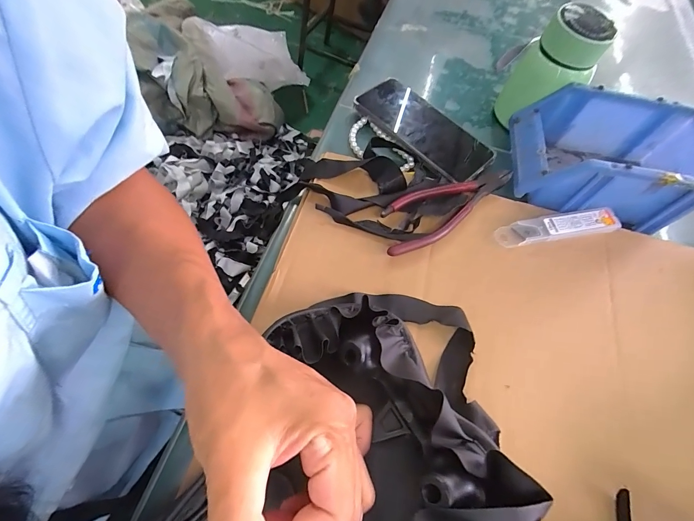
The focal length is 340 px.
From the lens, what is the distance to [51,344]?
0.20 m

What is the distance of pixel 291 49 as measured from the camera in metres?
1.77

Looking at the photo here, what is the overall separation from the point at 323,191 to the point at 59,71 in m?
0.20

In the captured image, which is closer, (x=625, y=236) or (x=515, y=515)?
(x=515, y=515)

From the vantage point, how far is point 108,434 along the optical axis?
0.32 meters

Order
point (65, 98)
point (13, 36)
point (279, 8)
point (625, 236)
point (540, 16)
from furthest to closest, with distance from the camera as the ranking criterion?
point (279, 8), point (540, 16), point (625, 236), point (65, 98), point (13, 36)

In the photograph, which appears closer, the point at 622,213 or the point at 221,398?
the point at 221,398

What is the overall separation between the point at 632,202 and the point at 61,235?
0.47 meters

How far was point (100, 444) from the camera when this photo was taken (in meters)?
0.31

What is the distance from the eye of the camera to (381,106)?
0.39m

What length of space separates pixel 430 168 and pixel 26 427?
14.54 inches

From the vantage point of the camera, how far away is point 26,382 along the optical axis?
170mm

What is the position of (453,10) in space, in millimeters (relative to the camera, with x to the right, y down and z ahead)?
(179, -422, 563)

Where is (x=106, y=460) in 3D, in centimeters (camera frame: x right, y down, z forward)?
(-22.8, 18.9, 32.0)

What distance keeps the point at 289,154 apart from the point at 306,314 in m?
1.15

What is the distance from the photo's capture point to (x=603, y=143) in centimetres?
40.2

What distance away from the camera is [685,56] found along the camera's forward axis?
0.58 m

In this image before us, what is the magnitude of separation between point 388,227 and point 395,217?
1.5 cm

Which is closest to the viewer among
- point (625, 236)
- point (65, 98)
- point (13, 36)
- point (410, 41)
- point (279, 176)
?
point (13, 36)

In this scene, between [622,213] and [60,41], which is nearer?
[60,41]

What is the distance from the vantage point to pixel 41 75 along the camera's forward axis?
0.478 ft

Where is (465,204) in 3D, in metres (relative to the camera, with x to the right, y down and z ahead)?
(0.115, -0.054, 0.324)

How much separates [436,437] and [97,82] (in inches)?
10.01
